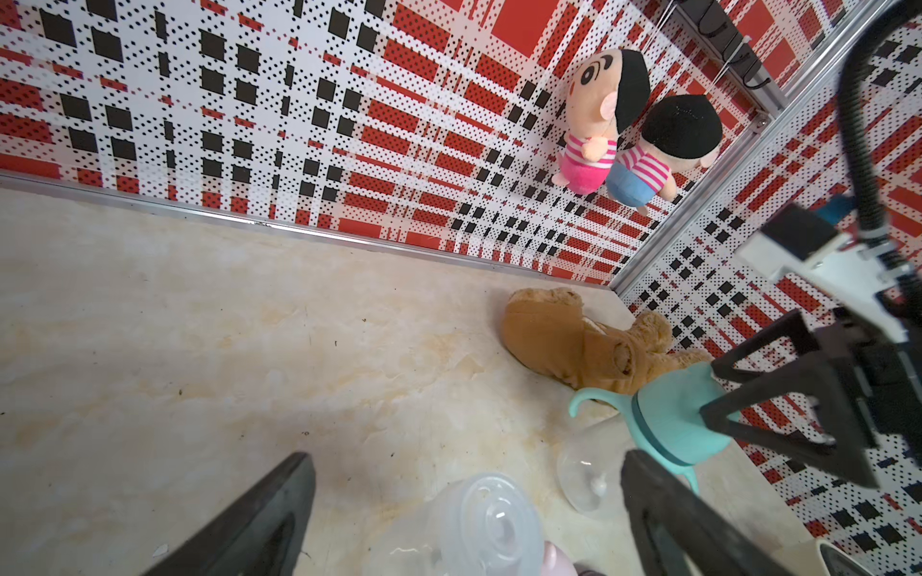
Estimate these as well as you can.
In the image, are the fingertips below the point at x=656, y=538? no
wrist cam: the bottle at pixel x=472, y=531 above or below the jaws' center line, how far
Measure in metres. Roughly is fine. down 0.07 metres
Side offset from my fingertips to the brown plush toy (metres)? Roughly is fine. right 0.14 metres
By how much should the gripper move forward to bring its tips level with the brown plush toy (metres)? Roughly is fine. 0.28 metres
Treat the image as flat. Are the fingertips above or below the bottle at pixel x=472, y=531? above
